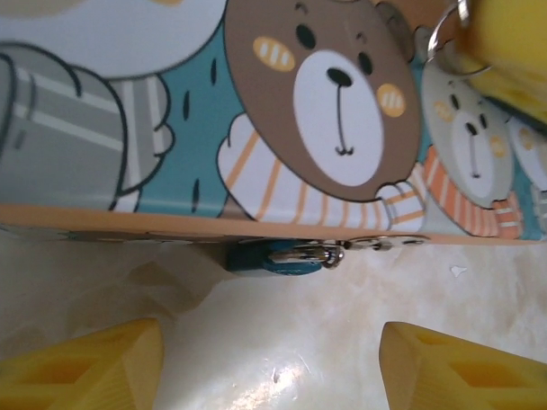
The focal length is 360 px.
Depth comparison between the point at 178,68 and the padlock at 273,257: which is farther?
From the camera's viewpoint, the farther of the point at 178,68 and the padlock at 273,257 is the padlock at 273,257.
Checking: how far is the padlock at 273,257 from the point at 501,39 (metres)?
Taking depth into account, the padlock at 273,257 and the point at 501,39 are 0.071 m apart.
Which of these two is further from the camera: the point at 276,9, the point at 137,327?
Ranking the point at 276,9 and the point at 137,327 by depth, the farther comes out as the point at 137,327.
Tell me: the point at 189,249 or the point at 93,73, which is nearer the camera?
Out of the point at 189,249 and the point at 93,73, closest to the camera is the point at 93,73.
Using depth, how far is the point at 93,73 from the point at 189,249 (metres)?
From the point at 93,73 to the point at 189,249 it is 0.083 m.
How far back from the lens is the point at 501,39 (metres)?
Measured from the camera, the point at 501,39 is 0.067 m away.
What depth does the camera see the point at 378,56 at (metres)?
From the viewpoint of this photo, the point at 378,56 is 0.075 m away.
